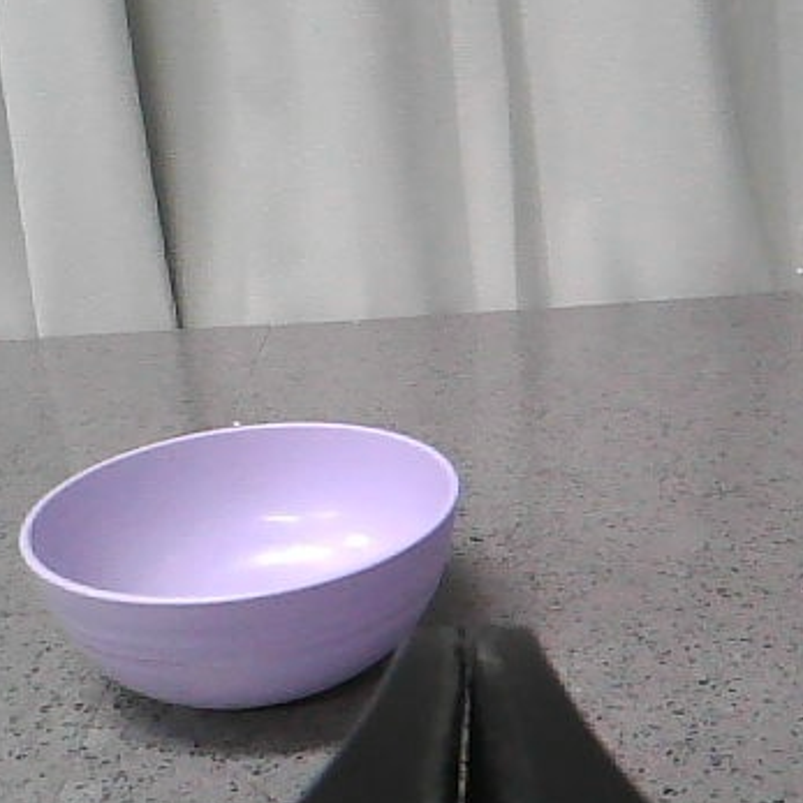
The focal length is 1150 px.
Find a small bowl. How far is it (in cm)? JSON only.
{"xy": [232, 568], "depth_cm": 40.3}
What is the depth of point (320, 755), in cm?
32.8
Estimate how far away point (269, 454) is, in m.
0.416
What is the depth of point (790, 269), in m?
0.814
